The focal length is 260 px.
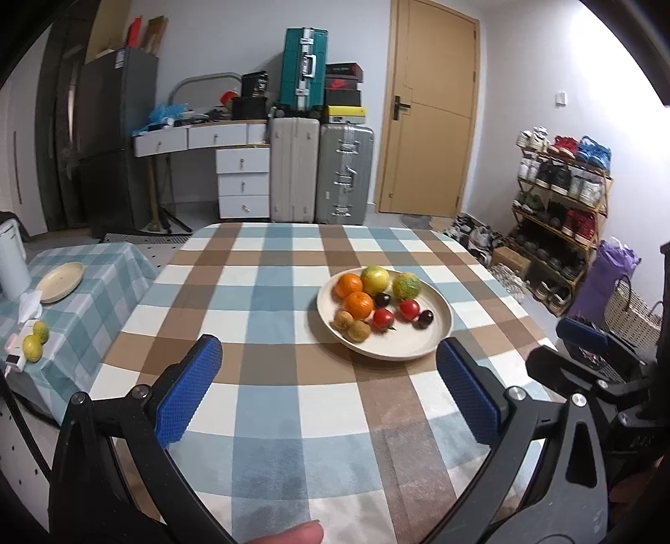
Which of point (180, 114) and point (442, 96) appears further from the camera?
point (442, 96)

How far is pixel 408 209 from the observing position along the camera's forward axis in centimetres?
276.8

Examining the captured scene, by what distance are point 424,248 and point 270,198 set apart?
141.0cm

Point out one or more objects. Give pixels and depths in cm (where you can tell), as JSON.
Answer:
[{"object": "yellow-green round fruit", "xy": [375, 279], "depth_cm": 38.0}, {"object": "low side table", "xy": [96, 285]}, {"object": "wooden door", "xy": [427, 117], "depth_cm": 224.5}, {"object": "shoe rack", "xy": [557, 209]}, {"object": "checked tablecloth", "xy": [268, 293], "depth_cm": 39.0}, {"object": "empty cream dish", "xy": [60, 281]}]

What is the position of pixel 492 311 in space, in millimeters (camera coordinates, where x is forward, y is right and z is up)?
(391, 295, -87)

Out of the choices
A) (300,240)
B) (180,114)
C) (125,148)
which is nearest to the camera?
(300,240)

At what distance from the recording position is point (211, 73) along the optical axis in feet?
5.469

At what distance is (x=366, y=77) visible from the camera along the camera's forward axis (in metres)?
1.973

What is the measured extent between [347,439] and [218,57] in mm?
2660

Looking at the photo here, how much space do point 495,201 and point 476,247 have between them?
74.3 centimetres

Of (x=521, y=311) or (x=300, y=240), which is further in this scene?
(x=300, y=240)

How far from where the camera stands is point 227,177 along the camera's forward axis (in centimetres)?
164.4

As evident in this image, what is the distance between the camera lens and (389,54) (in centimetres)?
185.3

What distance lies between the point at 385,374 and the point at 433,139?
9.106ft

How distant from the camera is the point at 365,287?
382mm

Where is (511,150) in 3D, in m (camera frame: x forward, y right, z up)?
(1.928, 1.843, 1.139)

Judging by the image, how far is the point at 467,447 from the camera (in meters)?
0.178

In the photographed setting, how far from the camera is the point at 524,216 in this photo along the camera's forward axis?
4.769ft
